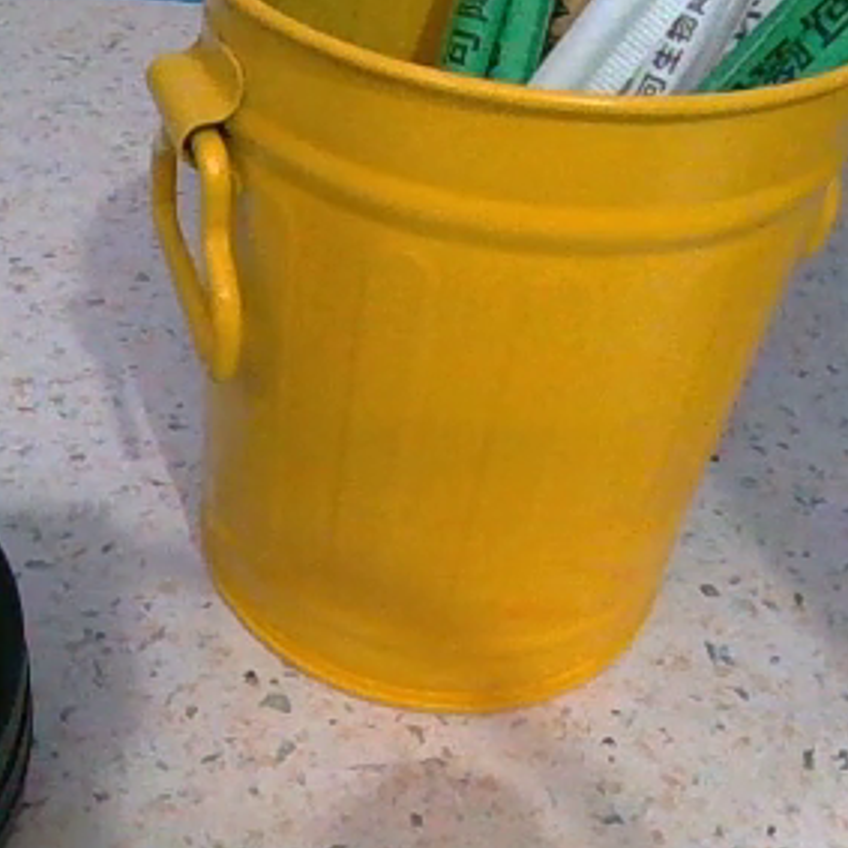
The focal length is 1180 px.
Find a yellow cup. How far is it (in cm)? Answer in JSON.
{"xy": [480, 304], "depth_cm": 14.4}
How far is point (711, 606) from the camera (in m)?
0.229
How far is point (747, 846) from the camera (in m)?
0.194
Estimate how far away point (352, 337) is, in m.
0.152
